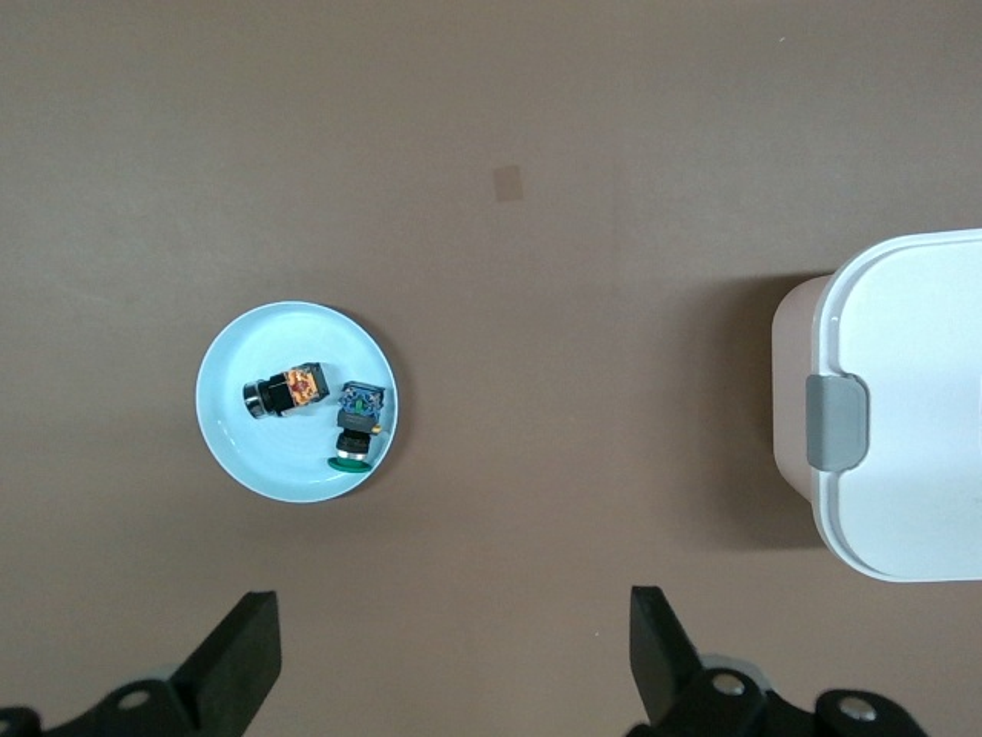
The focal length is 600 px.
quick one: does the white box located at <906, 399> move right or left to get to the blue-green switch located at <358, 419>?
left
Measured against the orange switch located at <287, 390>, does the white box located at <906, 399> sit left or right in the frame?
right
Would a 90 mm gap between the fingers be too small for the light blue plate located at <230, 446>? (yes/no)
yes
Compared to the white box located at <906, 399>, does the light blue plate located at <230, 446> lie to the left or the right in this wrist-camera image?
left
